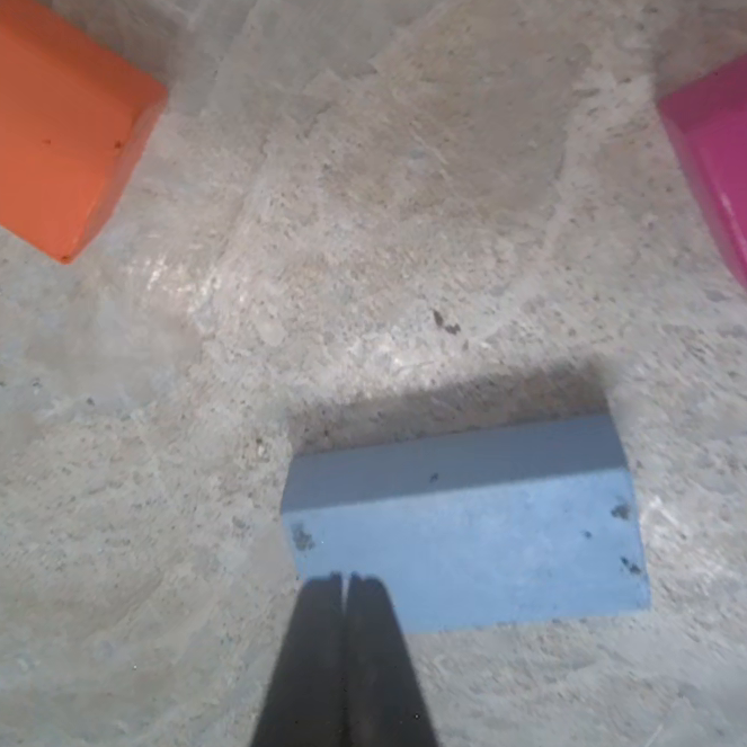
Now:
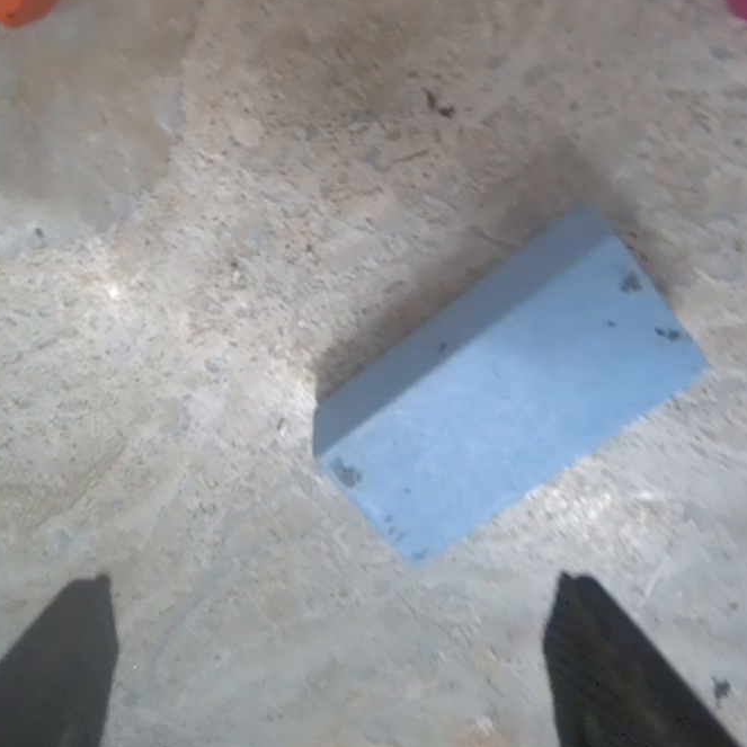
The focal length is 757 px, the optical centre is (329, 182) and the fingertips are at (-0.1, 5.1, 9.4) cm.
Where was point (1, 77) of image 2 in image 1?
[61, 276]
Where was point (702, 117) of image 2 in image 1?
[697, 350]
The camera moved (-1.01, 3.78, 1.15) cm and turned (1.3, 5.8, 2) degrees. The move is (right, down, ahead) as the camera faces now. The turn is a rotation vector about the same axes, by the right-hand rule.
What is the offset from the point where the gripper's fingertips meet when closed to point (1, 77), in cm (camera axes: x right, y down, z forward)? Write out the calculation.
In image 1: (61, 276)
Lens distortion: small
Without the rotation = (61, 276) rotated by (-1.3, -5.8, -2) degrees = (-26, 309)
Shift in y = 309 - 77 = 232 px
Pixels from centre = 309 - 182 = 127 px
Depth = (focal length * move down - pixels from centre * move ahead) / shift = (757 * 3.78 - 127 * 1.15) / 232 = (2861.46 - 146.05) / 232 = 2715.41 / 232 = 11.7 cm
Right of the camera = (x - centre x) * depth / focal length = (1 - 329) * 11.7 / 757 = -5.1 cm
Down from the camera = (y - centre y) * depth / focal length = (77 - 182) * 11.7 / 757 = -1.6 cm
From the fingertips = (right, down, depth) - fingertips = (-5.1, -1.6, 11.7) - (-0.1, 5.1, 9.4) = (-5.0, -6.7, 2.3) cm
If I closed now, would that point be between the fingertips? no
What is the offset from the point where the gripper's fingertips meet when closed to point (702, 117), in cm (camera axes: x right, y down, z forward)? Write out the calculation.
In image 1: (697, 350)
Lens distortion: small
Without the rotation = (697, 350) rotated by (-1.3, -5.8, -2) degrees = (614, 349)
Shift in y = 349 - 117 = 232 px
Pixels from centre = 349 - 182 = 167 px
Depth = (focal length * move down - pixels from centre * move ahead) / shift = (757 * 3.78 - 167 * 1.15) / 232 = (2861.46 - 192.05) / 232 = 2669.41 / 232 = 11.5 cm
Right of the camera = (x - centre x) * depth / focal length = (702 - 329) * 11.5 / 757 = 5.7 cm
Down from the camera = (y - centre y) * depth / focal length = (117 - 182) * 11.5 / 757 = -1.0 cm
From the fingertips = (right, down, depth) - fingertips = (5.7, -1.0, 11.5) - (-0.1, 5.1, 9.4) = (5.8, -6.1, 2.1) cm
If I closed now, would that point be between the fingertips? no
